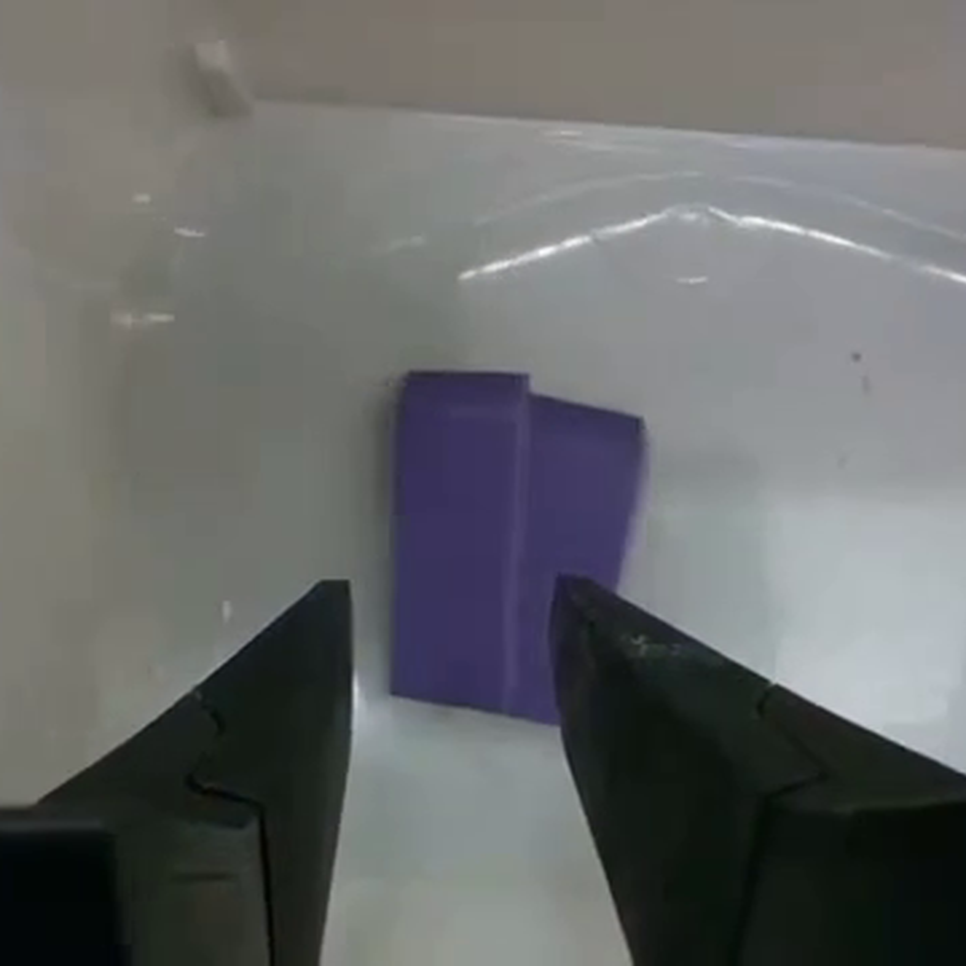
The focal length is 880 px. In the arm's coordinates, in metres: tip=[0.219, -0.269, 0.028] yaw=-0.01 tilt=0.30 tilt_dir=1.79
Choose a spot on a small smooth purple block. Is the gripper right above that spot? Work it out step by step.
Small smooth purple block: at (462, 419)
Spot straight below the gripper: (466, 599)
Gap right in the image ≈ 0.000 m
Gap up in the image ≈ 0.026 m
Image right, in the arm's axes = (cos(yaw), sin(yaw)) = (cos(-0.01), sin(-0.01)) = (1.000, -0.010)
Image up, in the arm's axes = (-sin(yaw), cos(yaw)) = (0.010, 1.000)
Move = gap right * image right + gap up * image up = 0.000 * (1.000, -0.010) + 0.026 * (0.010, 1.000) = (0.000, 0.026) m
Target = tip + move = (0.219, -0.269) + (0.000, 0.026) = (0.219, -0.243) m
Distance to move = sqrt(0.000^2 + 0.026^2) = 0.026 m
Lined up (within 0.02 m)? 0.026 >= 0.02, so no
